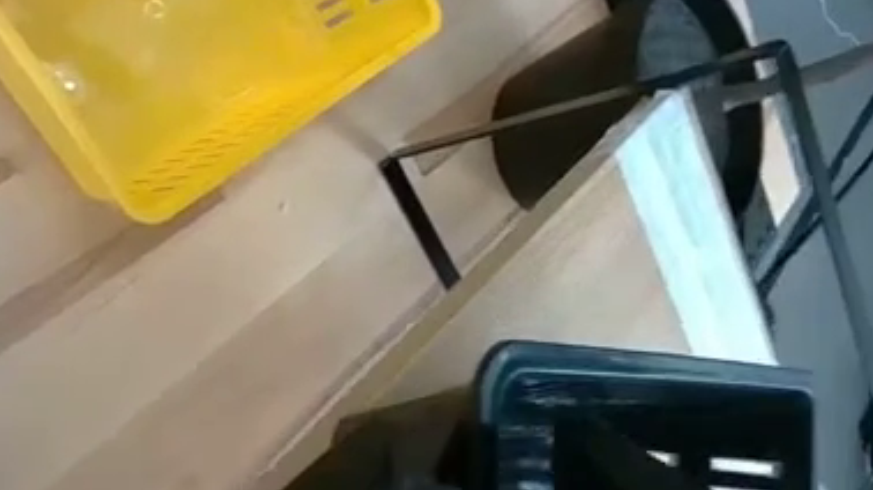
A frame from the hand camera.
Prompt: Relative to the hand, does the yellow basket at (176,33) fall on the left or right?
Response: left

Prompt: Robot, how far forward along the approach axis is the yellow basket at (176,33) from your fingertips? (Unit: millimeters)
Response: 204 mm

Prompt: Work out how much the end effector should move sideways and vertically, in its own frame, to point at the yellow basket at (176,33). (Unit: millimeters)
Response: left 101 mm and up 61 mm

